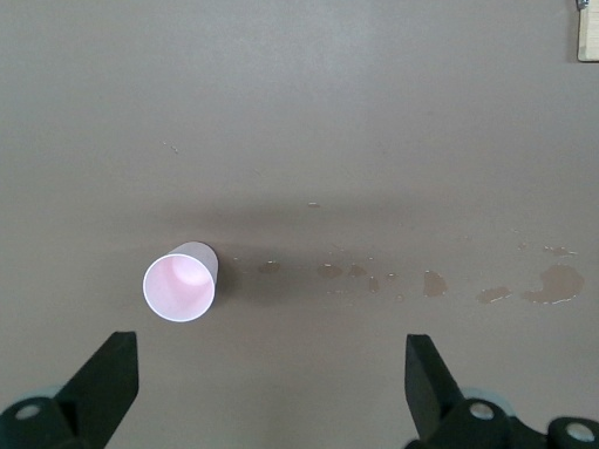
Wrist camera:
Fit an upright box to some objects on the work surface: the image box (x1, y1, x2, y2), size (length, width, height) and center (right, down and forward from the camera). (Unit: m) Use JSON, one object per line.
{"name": "white cup", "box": [143, 241, 218, 322], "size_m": [0.080, 0.076, 0.075], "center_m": [-0.134, 0.056, 0.542]}

